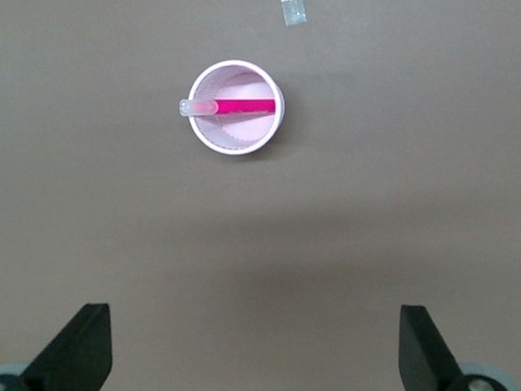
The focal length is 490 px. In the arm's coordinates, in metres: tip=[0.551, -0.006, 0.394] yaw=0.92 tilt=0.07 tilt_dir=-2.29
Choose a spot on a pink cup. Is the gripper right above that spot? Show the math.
Pink cup: at (240, 144)
Where the gripper would land: (304, 156)
Error right in the image ≈ -0.064 m
Error up in the image ≈ 0.019 m
Image right, in the arm's axes = (cos(yaw), sin(yaw)) = (cos(0.92), sin(0.92)) = (0.606, 0.796)
Image up, in the arm's axes = (-sin(yaw), cos(yaw)) = (-0.796, 0.606)
Move = error right × image right + error up × image up = -0.064 × (0.606, 0.796) + 0.019 × (-0.796, 0.606) = (-0.054, -0.039) m
Goal = tip + move = (0.551, -0.006) + (-0.054, -0.039) = (0.497, -0.045) m
Distance to move = √((-0.054)² + (-0.039)²) = 0.067 m
Lined up (within 0.02 m)? 0.067 ≥ 0.02, so no
